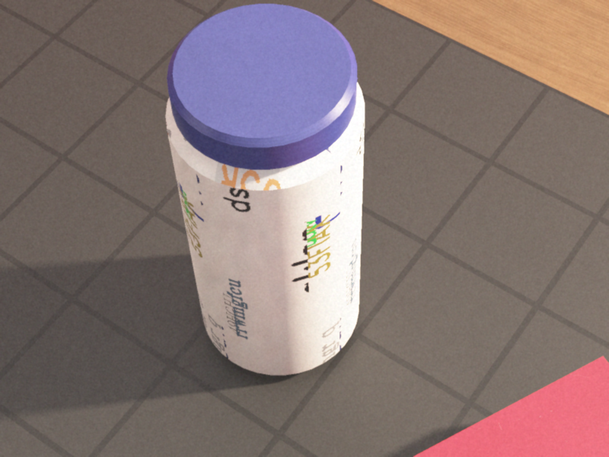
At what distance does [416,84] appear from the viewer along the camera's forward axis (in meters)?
0.55

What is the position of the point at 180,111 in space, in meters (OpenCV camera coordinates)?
(-0.037, -0.035, 0.354)

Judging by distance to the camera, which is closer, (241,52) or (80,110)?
(241,52)

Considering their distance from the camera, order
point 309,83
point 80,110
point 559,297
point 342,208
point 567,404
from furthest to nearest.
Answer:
1. point 80,110
2. point 559,297
3. point 567,404
4. point 342,208
5. point 309,83

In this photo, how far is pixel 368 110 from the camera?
545mm

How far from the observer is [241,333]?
1.446ft

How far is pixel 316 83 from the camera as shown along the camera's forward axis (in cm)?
35.7

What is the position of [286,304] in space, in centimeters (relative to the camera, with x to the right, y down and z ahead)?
(-0.6, 2.7, 41.8)

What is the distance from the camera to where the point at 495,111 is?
543 millimetres

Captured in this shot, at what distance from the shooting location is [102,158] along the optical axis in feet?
1.75

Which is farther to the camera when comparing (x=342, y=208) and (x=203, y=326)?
(x=203, y=326)

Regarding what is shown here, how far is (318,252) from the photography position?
0.40m

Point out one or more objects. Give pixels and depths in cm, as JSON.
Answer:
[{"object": "jar", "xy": [270, 182], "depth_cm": 35.9}]

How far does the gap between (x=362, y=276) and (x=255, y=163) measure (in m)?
0.15

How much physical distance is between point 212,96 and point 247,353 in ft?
0.43

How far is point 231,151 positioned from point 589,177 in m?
0.23

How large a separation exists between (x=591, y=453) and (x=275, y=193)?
0.14m

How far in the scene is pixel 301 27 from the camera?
0.37 meters
